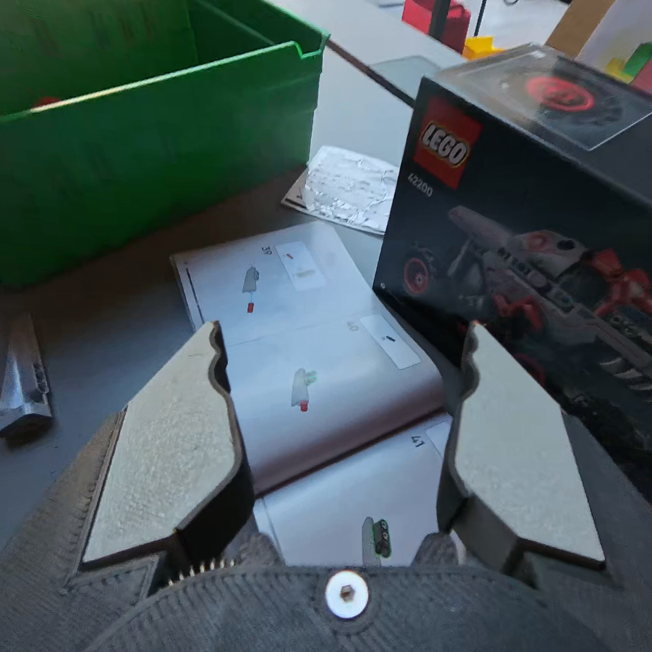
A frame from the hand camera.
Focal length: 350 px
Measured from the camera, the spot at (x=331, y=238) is 12 in away.
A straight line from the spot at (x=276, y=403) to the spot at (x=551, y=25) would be 171 in long.
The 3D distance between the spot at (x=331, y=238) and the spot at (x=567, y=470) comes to 10 in.
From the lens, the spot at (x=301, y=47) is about 12 in away.
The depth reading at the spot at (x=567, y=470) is 3 in.
